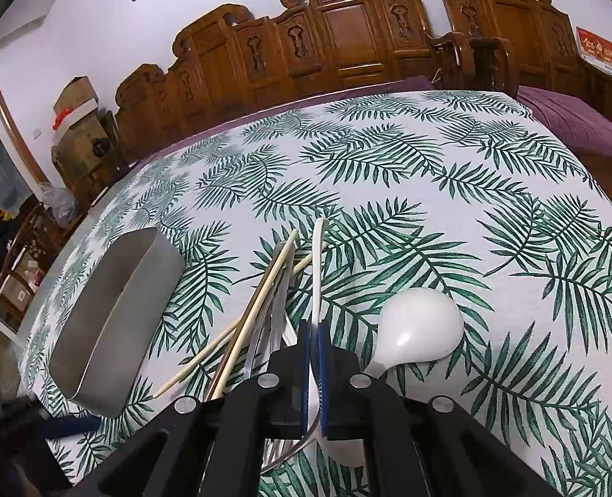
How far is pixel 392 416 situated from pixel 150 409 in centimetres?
21.1

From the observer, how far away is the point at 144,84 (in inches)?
49.82

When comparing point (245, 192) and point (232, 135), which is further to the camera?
point (232, 135)

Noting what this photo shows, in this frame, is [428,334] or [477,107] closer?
[428,334]

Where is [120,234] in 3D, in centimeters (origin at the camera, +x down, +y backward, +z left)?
(-3.5, -45.0, 38.3)

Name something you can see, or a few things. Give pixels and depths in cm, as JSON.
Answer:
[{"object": "counter", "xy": [465, 180], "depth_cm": 23.4}, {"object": "white spoon", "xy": [317, 275], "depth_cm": 14.2}]

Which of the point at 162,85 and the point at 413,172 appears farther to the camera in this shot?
the point at 162,85

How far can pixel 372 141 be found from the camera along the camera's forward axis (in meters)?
0.346

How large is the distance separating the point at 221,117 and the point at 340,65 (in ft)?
2.279

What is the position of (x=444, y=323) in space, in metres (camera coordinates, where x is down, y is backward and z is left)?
(0.042, -0.133, -0.080)

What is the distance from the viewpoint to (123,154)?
1.624 metres

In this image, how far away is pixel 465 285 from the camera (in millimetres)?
162

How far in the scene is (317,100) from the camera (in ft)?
3.276

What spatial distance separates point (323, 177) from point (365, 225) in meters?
0.108

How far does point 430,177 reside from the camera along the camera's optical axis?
0.835ft

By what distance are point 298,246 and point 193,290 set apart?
4.57 inches

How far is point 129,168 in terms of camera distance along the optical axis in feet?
5.089

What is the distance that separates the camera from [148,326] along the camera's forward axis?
0.220 metres
